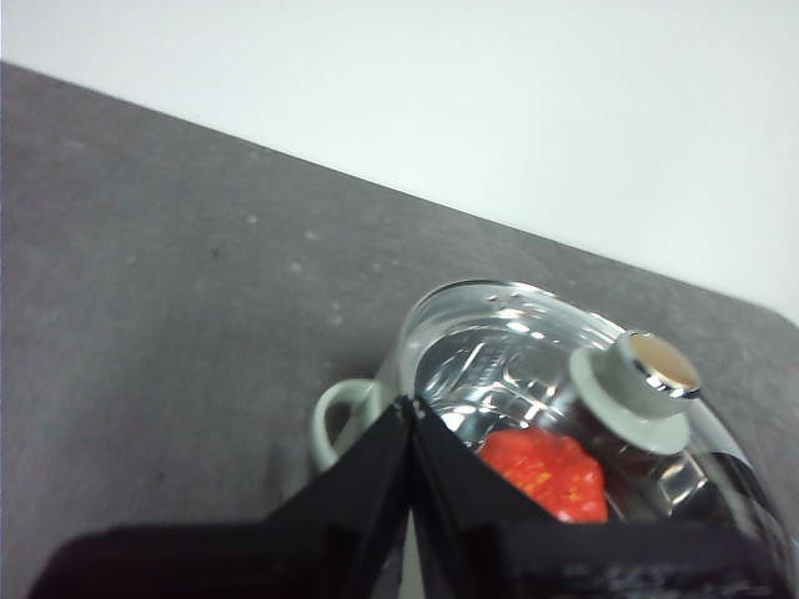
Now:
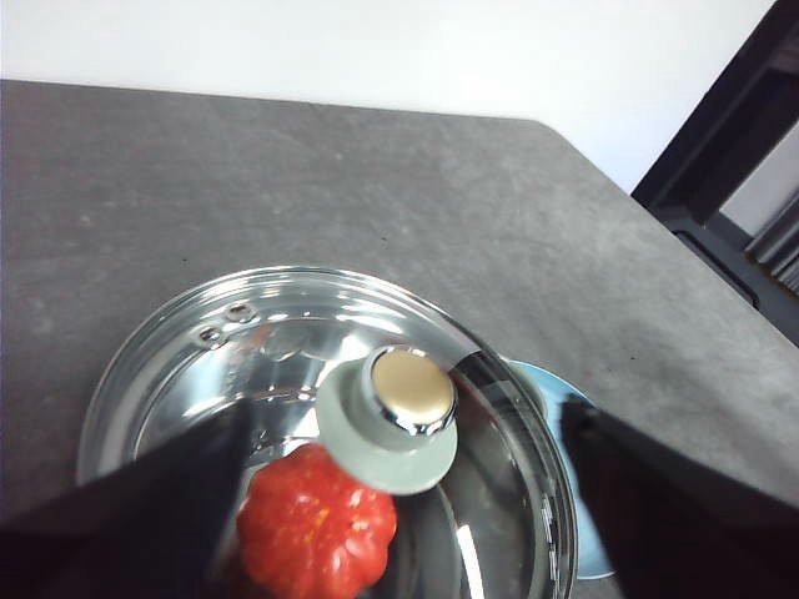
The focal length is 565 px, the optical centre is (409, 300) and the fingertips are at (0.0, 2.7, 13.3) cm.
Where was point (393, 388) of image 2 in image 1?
[645, 355]
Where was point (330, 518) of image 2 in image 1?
[550, 481]
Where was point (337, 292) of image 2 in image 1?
[581, 332]
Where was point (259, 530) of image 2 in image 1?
[490, 466]
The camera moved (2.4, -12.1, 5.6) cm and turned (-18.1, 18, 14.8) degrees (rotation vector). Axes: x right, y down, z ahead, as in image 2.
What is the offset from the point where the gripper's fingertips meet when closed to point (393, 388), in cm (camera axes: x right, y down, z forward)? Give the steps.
Match in image 1: (645, 355)
Lens distortion: small
Corrected for the turn = (645, 355) rotated by (18.1, -18, -14.8) degrees = (443, 140)
Shift in y = 140 − 388 = -248 px
Pixels from centre = 140 − 300 = -160 px
Depth = (focal length × move down − pixels from centre × move ahead) / shift = (565 × (-12.1) − (-160) × 5.6) / (-248) = (-6836.5 − (-896)) / (-248) = -5940.5 / (-248) = 24.0 cm
Right of the camera = (x − centre x) × depth / focal length = (393 − 409) × 24.0 / 565 = -0.7 cm
Down from the camera = (y − centre y) × depth / focal length = (388 − 300) × 24.0 / 565 = 3.7 cm
From the fingertips = (right, down, depth) − fingertips = (-0.7, 3.7, 24.0) − (0.0, 2.7, 13.3) = (-0.7, 1.0, 10.7) cm
Would closing now pinch that exact spot? no
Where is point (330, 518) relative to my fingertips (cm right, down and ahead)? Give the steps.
Match in image 1: (550, 481)
Lens distortion: small
Corrected for the turn = (550, 481) rotated by (18.1, -18, -14.8) degrees = (384, 278)
Shift in y = 278 − 518 = -240 px
Pixels from centre = 278 − 300 = -22 px
Depth = (focal length × move down − pixels from centre × move ahead) / shift = (565 × (-12.1) − (-22) × 5.6) / (-240) = (-6836.5 − (-123.2)) / (-240) = -6713.3 / (-240) = 28.0 cm
Right of the camera = (x − centre x) × depth / focal length = (330 − 409) × 28.0 / 565 = -3.9 cm
Down from the camera = (y − centre y) × depth / focal length = (518 − 300) × 28.0 / 565 = 10.8 cm
From the fingertips = (right, down, depth) − fingertips = (-3.9, 10.8, 28.0) − (0.0, 2.7, 13.3) = (-3.9, 8.1, 14.7) cm
Would closing now pinch that exact spot? no
